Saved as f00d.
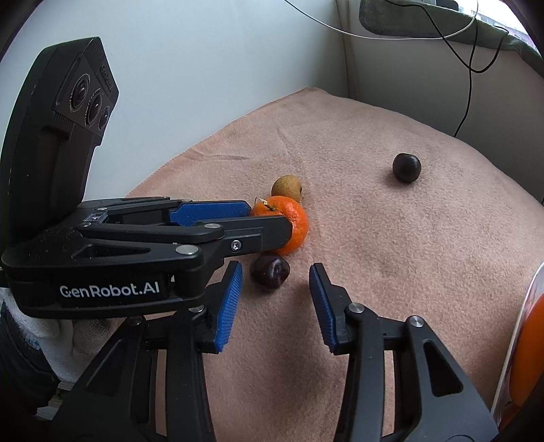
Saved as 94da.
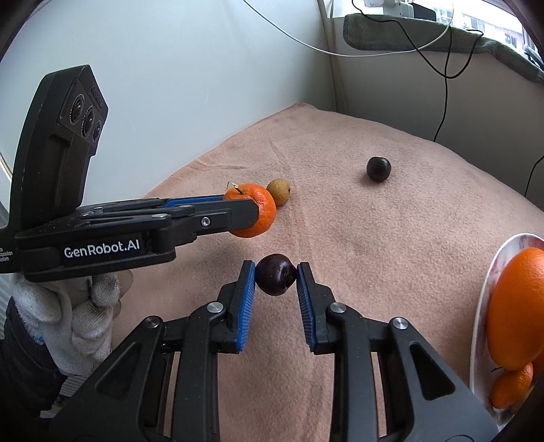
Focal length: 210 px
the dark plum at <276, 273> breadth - 2 cm.
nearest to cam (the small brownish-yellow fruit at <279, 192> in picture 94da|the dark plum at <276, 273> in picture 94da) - The dark plum.
